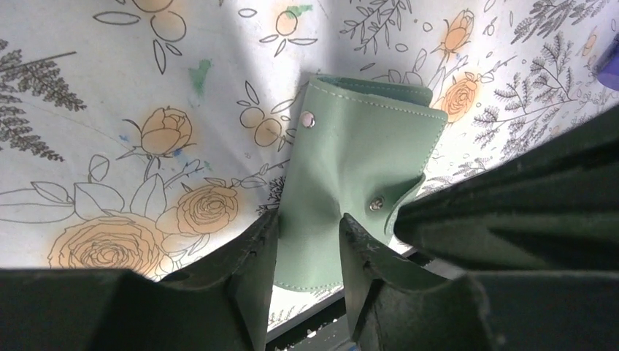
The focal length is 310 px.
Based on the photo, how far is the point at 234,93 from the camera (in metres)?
0.116

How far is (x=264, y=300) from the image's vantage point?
0.369ft

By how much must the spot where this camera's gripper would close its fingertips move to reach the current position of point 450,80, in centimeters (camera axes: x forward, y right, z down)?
(1.6, 7.6, -7.1)

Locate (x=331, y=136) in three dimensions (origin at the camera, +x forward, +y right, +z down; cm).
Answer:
(12.8, 0.8, -1.7)

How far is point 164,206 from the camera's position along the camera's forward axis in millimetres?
126

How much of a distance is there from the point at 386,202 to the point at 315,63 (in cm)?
8.1

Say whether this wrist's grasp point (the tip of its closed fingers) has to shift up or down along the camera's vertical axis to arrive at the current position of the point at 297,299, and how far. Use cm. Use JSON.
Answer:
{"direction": "down", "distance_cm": 6.0}

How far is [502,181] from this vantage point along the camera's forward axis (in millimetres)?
90

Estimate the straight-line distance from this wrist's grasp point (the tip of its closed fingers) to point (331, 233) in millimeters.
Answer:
16

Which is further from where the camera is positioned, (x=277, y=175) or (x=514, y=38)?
(x=514, y=38)

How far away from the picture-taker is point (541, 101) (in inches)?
8.71

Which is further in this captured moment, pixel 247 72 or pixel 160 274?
pixel 160 274

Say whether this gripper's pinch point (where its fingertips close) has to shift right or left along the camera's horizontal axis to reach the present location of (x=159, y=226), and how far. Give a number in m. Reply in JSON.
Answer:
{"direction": "left", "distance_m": 0.061}

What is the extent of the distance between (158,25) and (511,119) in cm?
22.0

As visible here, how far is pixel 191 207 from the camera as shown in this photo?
132 millimetres

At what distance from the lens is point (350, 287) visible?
0.356 feet

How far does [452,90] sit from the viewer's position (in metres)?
0.171

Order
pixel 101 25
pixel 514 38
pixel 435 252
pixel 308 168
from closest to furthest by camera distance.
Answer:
pixel 101 25 < pixel 435 252 < pixel 308 168 < pixel 514 38

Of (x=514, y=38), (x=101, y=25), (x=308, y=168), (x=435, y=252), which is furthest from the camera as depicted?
(x=514, y=38)

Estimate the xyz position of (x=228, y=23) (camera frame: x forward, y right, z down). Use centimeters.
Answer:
(10.2, -2.7, -5.1)

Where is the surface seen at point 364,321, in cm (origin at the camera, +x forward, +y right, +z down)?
(8.1, 1.4, 3.7)

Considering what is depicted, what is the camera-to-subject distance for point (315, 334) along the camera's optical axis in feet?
0.790

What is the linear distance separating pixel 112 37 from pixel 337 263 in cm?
13.7

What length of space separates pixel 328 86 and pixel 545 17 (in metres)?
0.149

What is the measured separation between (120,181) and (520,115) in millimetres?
243

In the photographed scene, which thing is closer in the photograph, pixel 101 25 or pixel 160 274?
pixel 101 25

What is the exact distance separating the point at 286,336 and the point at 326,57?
0.640 ft
